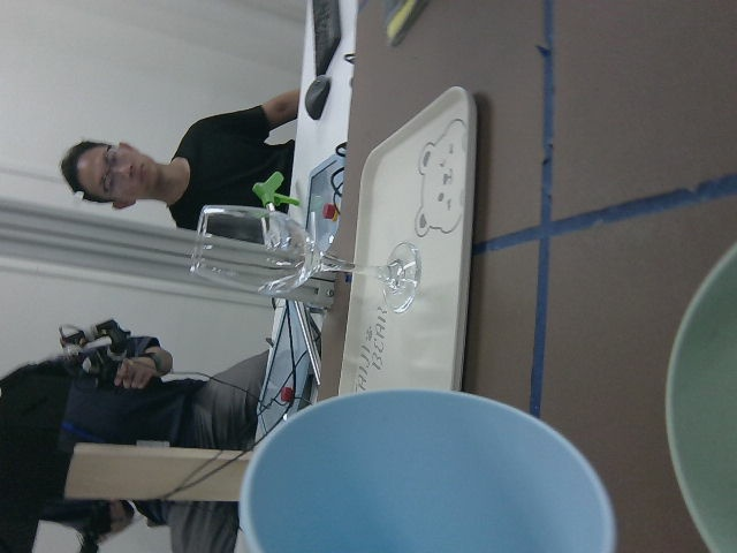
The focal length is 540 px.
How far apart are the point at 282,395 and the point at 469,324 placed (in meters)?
0.676

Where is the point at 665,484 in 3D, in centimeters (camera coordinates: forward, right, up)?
(25.5, 14.1, -9.8)

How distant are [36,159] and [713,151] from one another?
2.608 m

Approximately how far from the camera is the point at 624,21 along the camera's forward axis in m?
0.319

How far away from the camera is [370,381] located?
0.561 meters

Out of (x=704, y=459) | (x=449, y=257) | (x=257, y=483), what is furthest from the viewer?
(x=449, y=257)

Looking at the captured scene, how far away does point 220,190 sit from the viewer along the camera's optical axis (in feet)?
5.401

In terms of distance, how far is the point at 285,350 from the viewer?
114.1 cm

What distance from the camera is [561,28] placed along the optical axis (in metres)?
0.371

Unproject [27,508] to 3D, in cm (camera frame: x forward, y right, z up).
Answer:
(105.8, -68.0, -45.6)

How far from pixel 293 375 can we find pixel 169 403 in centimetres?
71.1

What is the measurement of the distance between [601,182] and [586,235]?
0.032 m

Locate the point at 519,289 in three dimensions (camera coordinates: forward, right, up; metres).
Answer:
(0.372, 0.105, -0.007)

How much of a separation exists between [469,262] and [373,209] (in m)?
0.226

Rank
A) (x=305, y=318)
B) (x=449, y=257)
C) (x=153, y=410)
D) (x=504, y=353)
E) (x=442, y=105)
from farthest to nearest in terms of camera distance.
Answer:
1. (x=153, y=410)
2. (x=305, y=318)
3. (x=442, y=105)
4. (x=449, y=257)
5. (x=504, y=353)

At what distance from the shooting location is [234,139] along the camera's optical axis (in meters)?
1.684

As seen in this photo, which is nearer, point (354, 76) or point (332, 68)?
point (354, 76)

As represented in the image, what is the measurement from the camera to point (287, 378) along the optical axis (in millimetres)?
1033

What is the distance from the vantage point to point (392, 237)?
0.569 meters

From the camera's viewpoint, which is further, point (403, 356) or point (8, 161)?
point (8, 161)

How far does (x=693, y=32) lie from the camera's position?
0.903ft

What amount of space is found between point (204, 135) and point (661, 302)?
1.615 metres

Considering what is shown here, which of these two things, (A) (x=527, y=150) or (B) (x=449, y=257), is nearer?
(A) (x=527, y=150)
